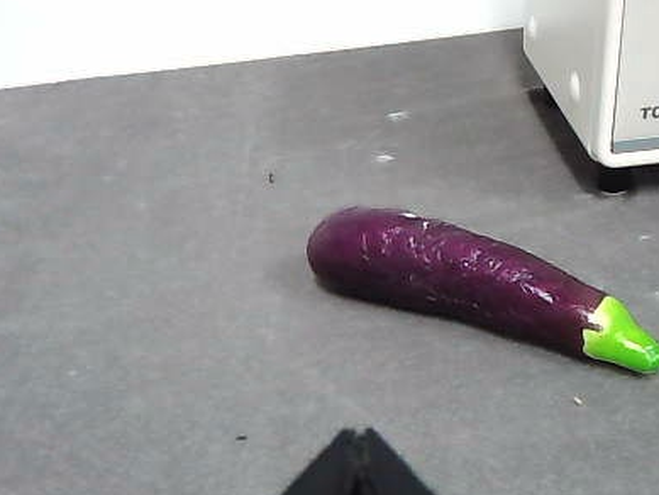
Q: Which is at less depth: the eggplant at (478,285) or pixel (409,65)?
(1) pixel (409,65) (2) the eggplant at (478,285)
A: 2
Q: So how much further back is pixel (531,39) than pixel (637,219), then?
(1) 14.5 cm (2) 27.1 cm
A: 1
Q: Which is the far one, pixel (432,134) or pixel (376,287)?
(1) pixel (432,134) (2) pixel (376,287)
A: 1
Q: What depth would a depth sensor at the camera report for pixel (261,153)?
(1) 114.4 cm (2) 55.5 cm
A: 2
